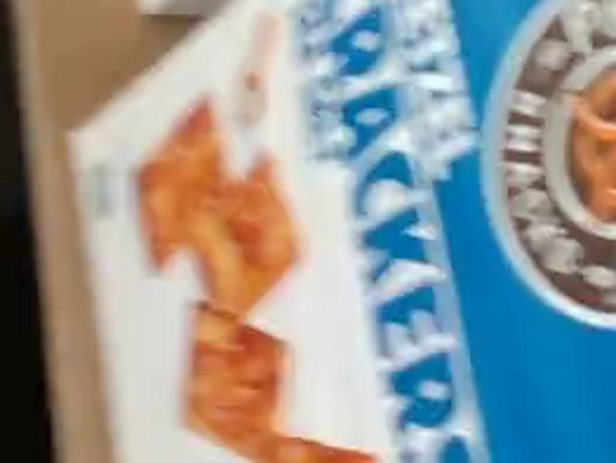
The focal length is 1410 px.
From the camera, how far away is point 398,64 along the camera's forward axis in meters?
0.26

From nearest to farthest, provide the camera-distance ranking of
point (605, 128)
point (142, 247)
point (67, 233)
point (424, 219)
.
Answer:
point (605, 128) → point (424, 219) → point (142, 247) → point (67, 233)

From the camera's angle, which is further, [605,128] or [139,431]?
[139,431]

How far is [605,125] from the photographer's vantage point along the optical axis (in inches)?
8.54

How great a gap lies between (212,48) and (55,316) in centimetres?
8.6

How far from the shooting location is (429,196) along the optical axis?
9.83 inches

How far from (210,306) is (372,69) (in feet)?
0.24

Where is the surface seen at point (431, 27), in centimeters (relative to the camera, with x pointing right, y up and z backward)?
(2.2, 3.7, -25.1)

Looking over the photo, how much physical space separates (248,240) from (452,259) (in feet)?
0.21

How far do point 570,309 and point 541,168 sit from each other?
2.3 cm

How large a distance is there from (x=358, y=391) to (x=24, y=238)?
5.51 inches

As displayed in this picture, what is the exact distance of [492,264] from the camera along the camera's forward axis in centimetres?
23.6

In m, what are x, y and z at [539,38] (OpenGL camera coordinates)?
(0.038, 0.032, -0.229)

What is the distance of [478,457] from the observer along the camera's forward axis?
0.783 feet

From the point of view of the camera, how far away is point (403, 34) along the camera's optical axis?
25.8cm

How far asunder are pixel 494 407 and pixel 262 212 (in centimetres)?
7.9

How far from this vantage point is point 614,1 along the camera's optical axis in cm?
21.6

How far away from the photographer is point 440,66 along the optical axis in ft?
0.81

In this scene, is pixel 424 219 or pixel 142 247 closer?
pixel 424 219

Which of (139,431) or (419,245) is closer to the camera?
(419,245)

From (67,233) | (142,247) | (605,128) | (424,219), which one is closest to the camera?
(605,128)

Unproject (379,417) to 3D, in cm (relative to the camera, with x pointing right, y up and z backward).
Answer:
(1.3, -3.4, -26.1)

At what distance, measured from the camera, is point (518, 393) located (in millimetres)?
231
